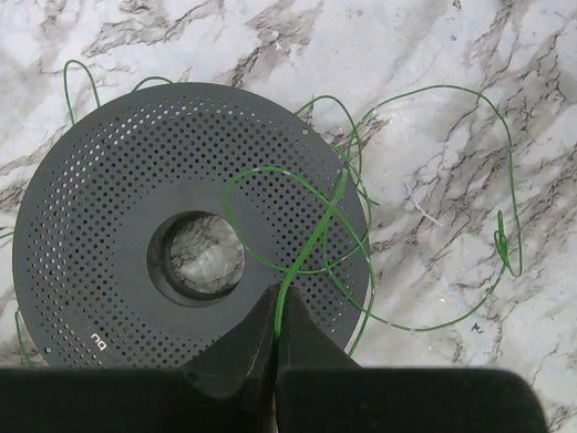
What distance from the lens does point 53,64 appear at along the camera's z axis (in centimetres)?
31.5

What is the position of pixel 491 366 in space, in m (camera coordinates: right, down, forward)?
(0.155, 0.114, 0.318)

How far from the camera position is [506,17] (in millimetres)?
332

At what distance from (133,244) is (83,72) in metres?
0.15

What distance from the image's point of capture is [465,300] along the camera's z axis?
0.32 m

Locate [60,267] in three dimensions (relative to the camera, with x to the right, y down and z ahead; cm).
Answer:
(-12.7, 2.8, 24.3)

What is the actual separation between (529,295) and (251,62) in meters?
0.27

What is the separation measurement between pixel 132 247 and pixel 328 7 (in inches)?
8.76

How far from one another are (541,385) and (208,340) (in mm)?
259

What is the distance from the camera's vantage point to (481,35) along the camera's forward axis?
0.33m

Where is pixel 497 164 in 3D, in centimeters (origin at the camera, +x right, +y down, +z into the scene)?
(15.9, -4.0, 32.6)

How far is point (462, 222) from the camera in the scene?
1.059 feet

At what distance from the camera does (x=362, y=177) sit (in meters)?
0.32

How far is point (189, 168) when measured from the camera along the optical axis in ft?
0.81

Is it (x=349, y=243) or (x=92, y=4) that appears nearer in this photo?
(x=349, y=243)

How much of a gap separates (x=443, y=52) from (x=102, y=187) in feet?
0.85

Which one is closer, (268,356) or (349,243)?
(268,356)

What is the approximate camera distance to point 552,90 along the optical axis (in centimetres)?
33.1

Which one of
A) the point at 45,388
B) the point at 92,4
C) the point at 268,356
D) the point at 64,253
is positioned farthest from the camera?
the point at 92,4

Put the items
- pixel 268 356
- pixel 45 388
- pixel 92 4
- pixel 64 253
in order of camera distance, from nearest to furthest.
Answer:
pixel 45 388, pixel 268 356, pixel 64 253, pixel 92 4

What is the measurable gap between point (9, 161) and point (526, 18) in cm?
39.5

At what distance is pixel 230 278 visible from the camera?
1.026ft
